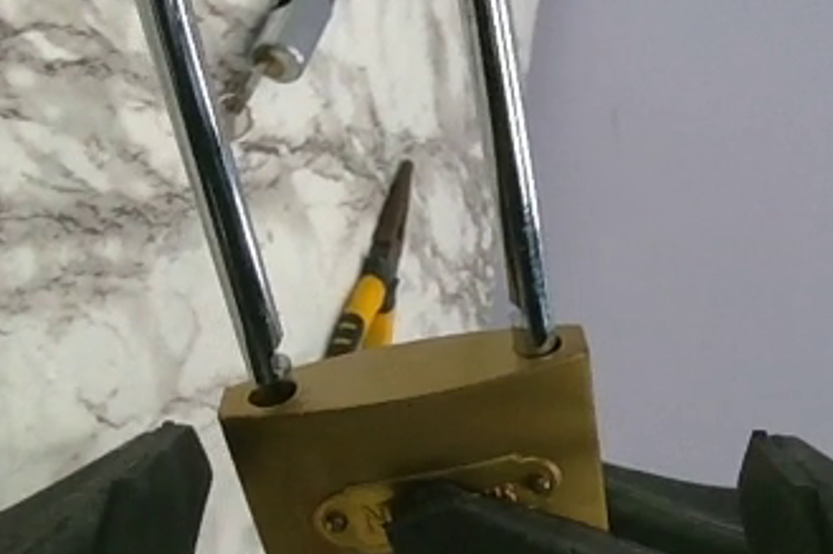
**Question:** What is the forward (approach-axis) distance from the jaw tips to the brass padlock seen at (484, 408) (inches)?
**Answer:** 0.2 in

